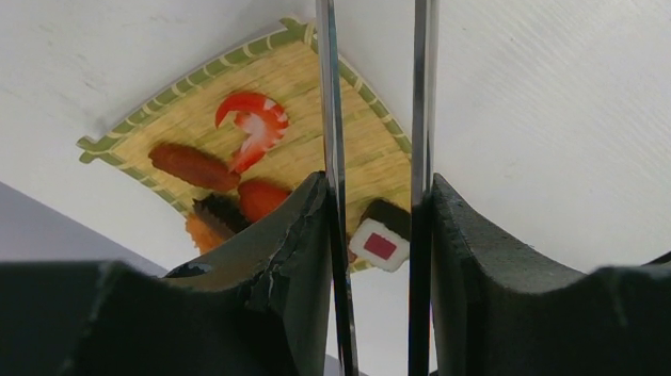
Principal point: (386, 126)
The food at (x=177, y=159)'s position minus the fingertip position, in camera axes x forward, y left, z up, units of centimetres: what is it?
[18.6, 14.9, -0.5]
